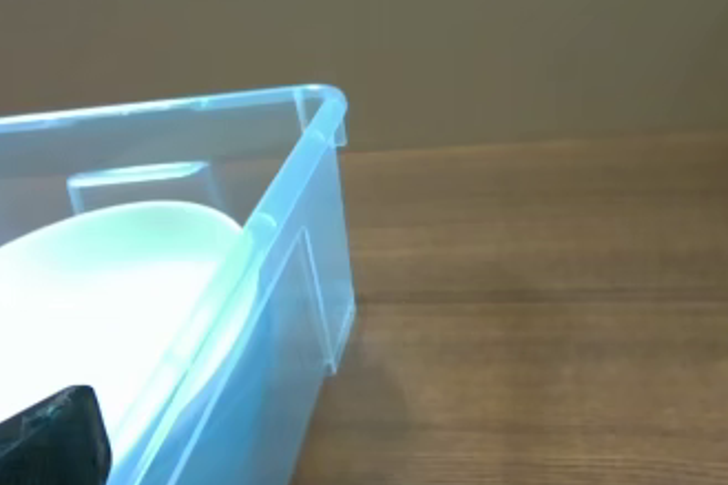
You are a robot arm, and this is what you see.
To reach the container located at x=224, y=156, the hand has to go left.
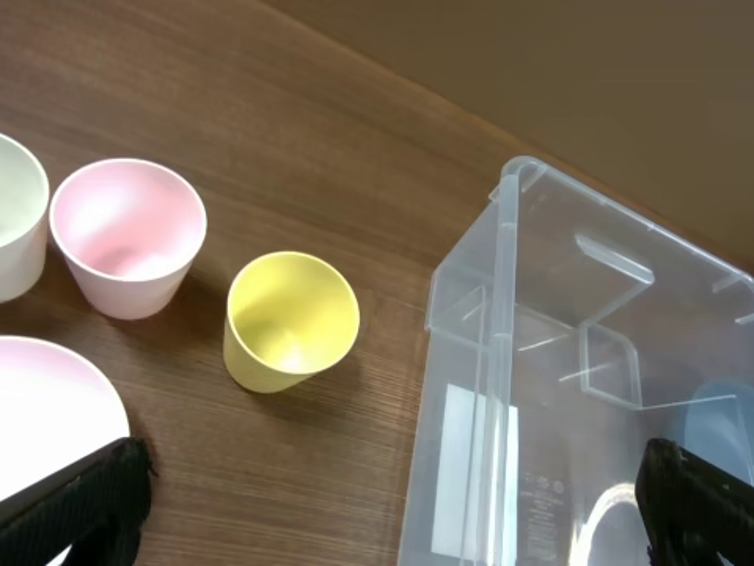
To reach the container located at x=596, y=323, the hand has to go right.
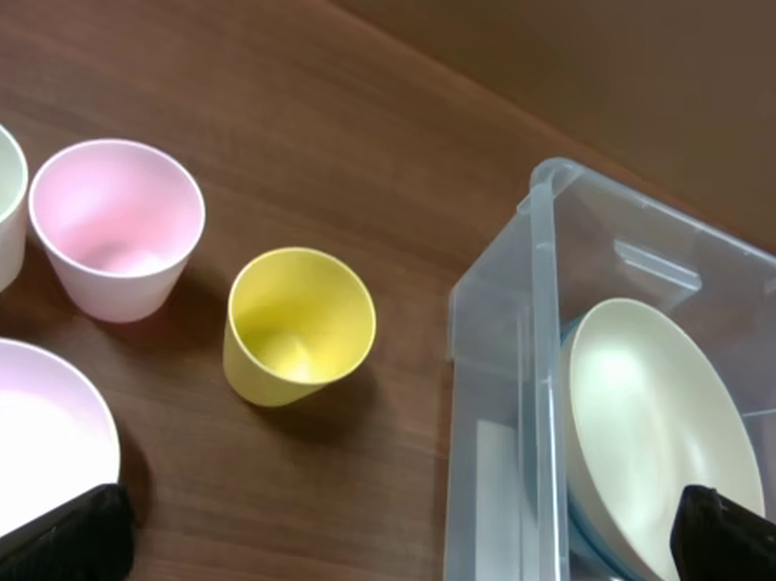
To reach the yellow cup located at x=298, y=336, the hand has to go left.
